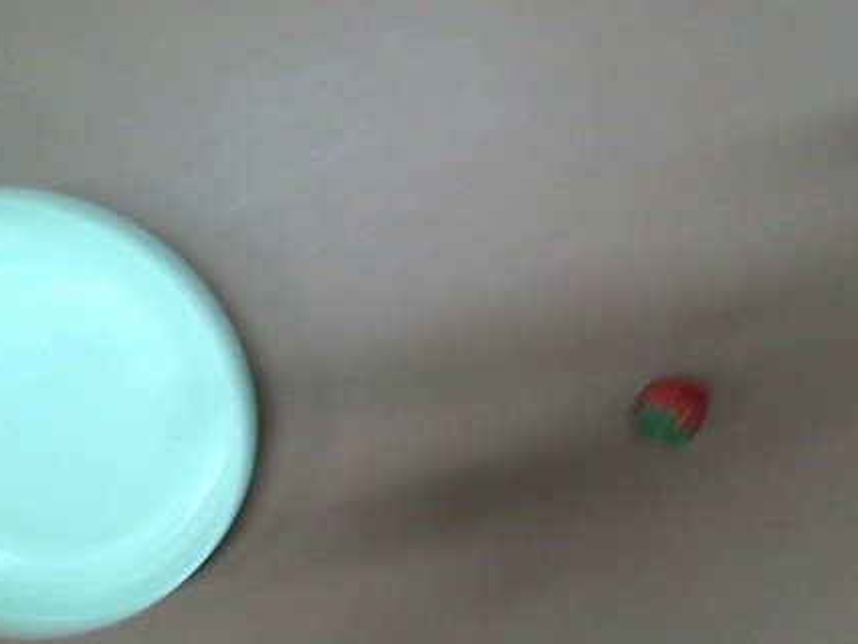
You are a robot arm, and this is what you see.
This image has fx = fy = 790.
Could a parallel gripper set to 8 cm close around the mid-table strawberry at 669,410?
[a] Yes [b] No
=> a
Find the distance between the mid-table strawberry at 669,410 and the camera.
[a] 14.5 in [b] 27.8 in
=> a
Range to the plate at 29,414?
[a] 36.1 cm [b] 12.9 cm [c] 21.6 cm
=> a
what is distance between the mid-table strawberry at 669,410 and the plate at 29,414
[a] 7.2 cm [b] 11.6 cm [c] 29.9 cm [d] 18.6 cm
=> c
